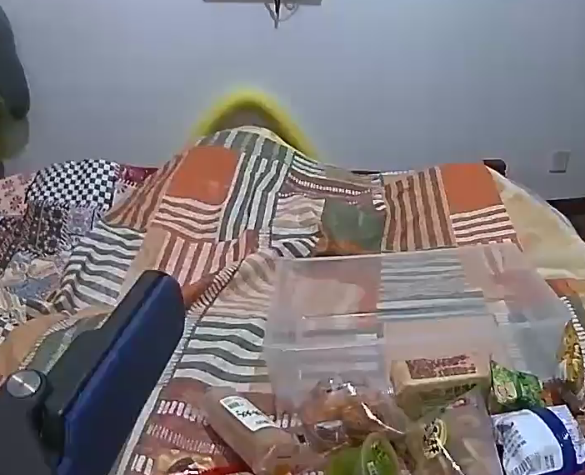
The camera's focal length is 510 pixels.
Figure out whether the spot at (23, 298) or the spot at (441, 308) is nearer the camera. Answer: spot at (441, 308)
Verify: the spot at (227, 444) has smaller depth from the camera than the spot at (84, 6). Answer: Yes.
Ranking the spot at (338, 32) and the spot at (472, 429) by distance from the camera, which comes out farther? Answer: spot at (338, 32)
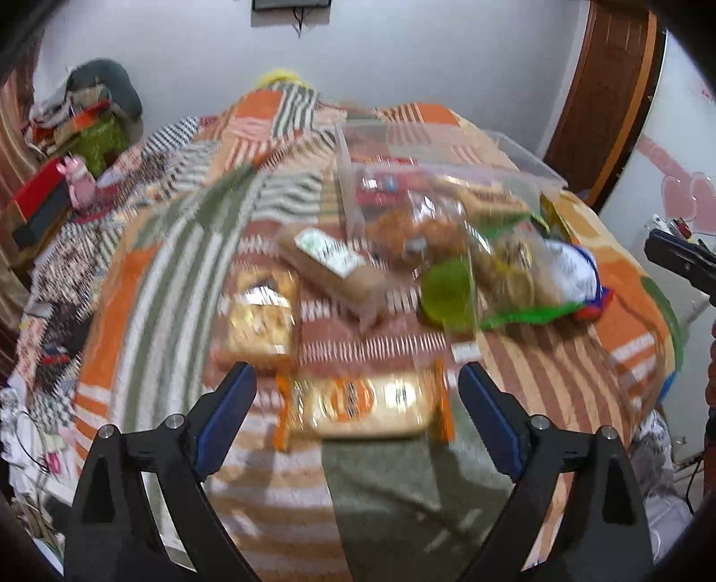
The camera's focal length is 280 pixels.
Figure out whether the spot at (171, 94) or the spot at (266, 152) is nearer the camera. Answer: spot at (266, 152)
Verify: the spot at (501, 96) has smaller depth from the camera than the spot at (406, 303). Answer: No.
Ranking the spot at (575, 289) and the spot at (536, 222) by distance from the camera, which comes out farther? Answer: spot at (536, 222)
